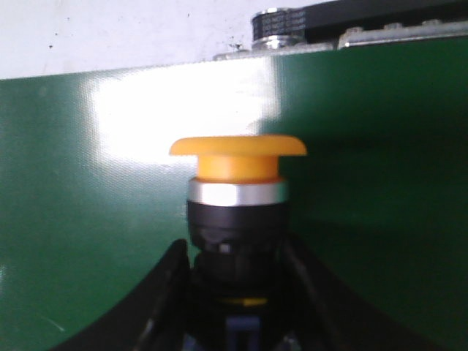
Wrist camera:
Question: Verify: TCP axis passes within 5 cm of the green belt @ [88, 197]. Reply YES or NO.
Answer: NO.

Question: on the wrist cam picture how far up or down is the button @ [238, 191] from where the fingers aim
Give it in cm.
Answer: 3.3 cm up.

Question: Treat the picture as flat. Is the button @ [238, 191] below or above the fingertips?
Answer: Above.

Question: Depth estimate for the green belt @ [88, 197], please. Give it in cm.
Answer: ~16.5 cm.

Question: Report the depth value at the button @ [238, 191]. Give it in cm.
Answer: ~9.0 cm.

